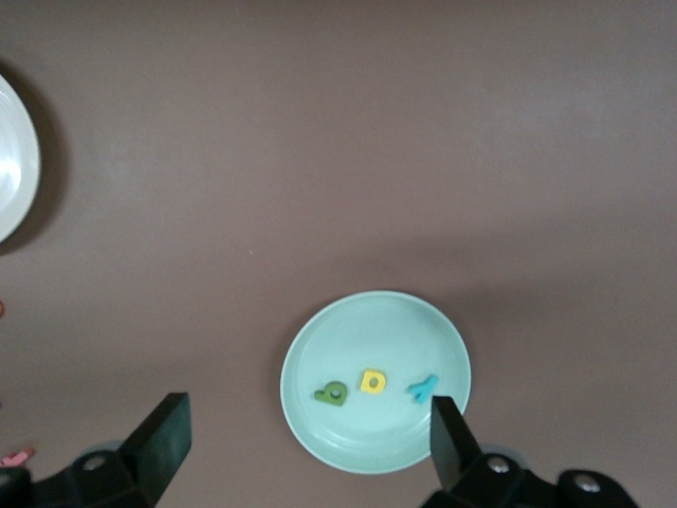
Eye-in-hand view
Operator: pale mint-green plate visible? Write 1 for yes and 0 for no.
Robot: 1
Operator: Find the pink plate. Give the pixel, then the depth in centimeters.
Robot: I can't find the pink plate in this picture.
